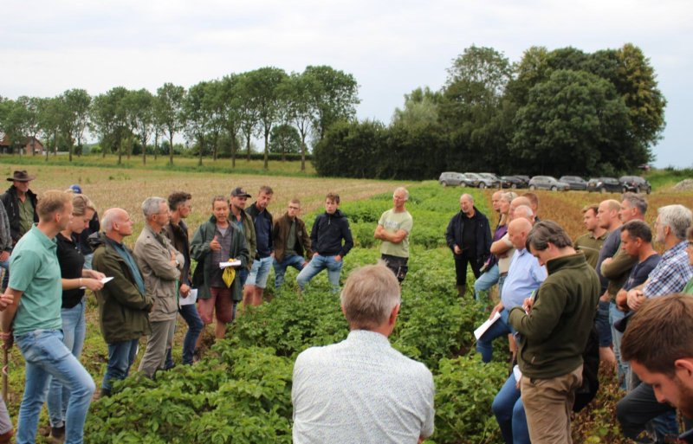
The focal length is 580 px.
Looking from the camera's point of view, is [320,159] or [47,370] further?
[320,159]

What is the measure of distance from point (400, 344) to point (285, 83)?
73945 mm

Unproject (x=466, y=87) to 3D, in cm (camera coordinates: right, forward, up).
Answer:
(1394, 6738, 1560)

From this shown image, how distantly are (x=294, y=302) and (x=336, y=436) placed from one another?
5624mm

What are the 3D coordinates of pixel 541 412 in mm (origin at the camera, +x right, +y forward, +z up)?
(1366, 4055, -1332)

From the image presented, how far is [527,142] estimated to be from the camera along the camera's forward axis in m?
55.2

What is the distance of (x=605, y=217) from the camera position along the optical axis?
661 centimetres

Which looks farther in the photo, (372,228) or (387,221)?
(372,228)

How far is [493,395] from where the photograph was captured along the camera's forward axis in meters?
5.22

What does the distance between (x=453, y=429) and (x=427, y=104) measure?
7473 cm

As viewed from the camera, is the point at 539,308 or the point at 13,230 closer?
the point at 539,308

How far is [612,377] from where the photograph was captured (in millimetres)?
6367

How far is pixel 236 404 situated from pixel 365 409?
2.81 metres

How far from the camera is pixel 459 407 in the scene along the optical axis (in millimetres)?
5262

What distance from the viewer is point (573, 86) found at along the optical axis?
174ft

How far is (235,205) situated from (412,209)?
1549 cm

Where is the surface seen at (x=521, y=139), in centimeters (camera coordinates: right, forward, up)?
(1683, 5566, 790)

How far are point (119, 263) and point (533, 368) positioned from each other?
3695 mm

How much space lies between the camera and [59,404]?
521 cm

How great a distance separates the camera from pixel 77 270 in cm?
511

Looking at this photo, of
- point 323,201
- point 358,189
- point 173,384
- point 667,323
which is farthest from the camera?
point 358,189

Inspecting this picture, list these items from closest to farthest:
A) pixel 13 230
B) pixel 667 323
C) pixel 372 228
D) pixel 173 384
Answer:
pixel 667 323 < pixel 173 384 < pixel 13 230 < pixel 372 228

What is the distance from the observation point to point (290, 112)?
78438 millimetres
